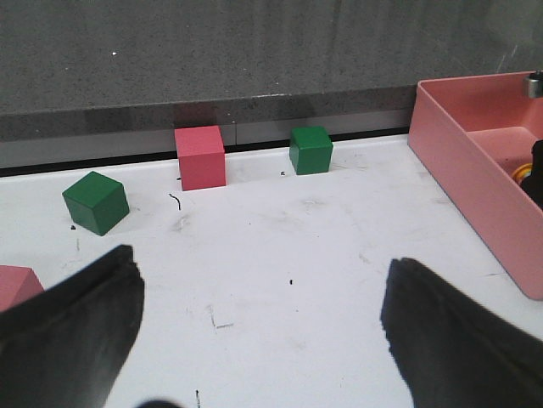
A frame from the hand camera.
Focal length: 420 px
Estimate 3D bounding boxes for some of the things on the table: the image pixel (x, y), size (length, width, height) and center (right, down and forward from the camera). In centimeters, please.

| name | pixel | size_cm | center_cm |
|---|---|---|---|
| green cube | [97, 201] | [5.0, 4.9, 4.9] | [-20.6, 0.3, 49.8] |

